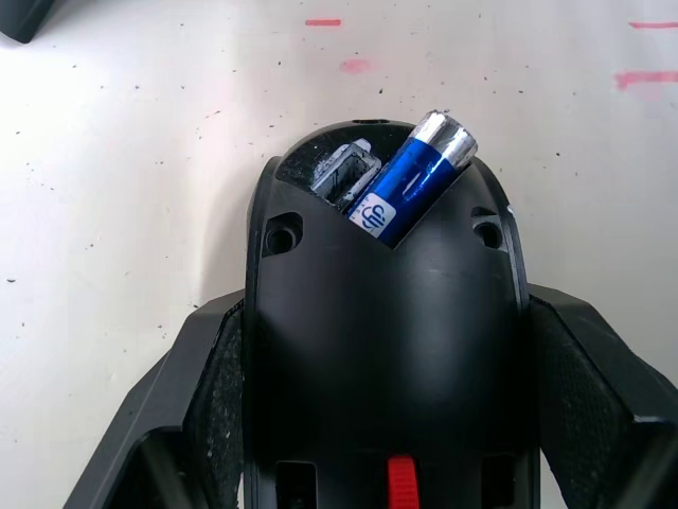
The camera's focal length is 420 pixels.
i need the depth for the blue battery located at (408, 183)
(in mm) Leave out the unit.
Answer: 84
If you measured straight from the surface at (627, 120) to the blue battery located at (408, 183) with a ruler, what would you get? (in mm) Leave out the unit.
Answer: 85
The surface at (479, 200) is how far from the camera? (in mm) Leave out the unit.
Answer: 88
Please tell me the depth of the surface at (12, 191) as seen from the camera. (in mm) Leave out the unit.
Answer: 116
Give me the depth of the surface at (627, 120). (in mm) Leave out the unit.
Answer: 122
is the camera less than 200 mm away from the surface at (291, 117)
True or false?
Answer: true
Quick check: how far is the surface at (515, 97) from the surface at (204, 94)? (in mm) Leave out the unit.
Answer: 94
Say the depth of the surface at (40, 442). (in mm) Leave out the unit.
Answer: 97
